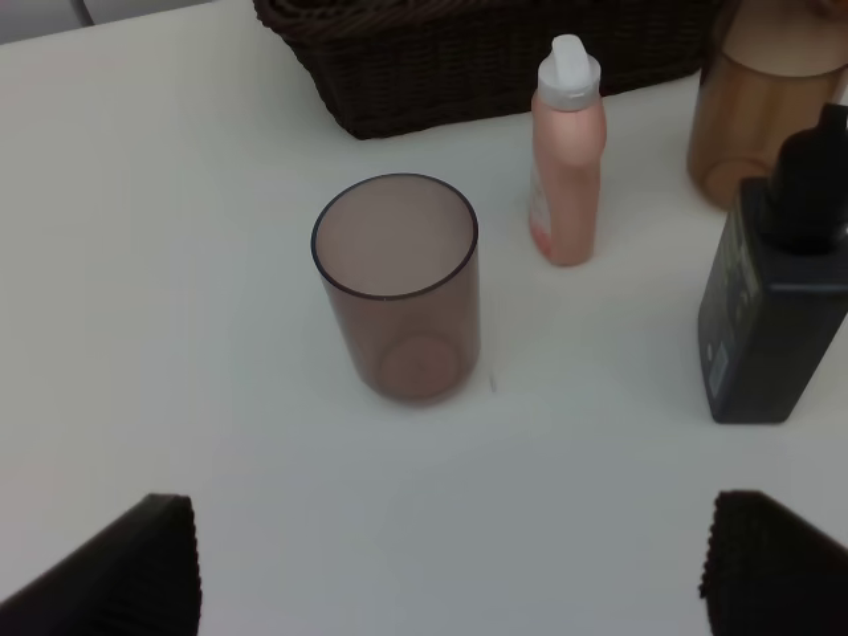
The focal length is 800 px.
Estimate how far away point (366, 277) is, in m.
0.385
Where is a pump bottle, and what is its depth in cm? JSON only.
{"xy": [782, 305], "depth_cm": 30.6}
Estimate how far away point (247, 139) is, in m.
0.528
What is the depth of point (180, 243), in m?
0.479
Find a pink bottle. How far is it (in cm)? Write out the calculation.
Position in the image: (569, 159)
Edges: (533, 149), (603, 151)
Apparent span = sqrt((603 - 533)^2 + (151 - 149)^2) = 70 px
Actual span: about 3.3 cm
Depth = focal length * actual span / apparent span = 800 * 3.3 / 70 = 37.7 cm
